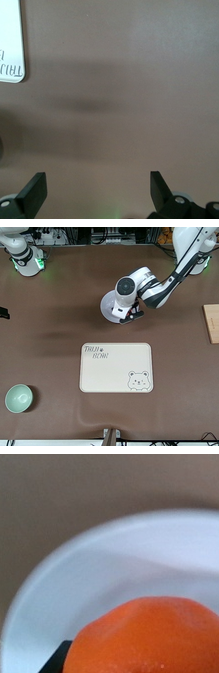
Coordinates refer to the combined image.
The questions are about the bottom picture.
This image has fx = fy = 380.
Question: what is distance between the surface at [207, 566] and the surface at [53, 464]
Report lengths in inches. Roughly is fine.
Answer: Best guess: 4 inches.

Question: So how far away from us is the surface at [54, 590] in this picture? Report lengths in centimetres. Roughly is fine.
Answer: 20 centimetres, roughly.

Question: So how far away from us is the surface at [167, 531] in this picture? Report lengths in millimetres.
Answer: The surface at [167, 531] sits about 181 millimetres away.

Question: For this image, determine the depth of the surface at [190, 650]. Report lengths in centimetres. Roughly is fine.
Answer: About 12 centimetres.

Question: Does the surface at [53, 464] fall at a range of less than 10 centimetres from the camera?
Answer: no

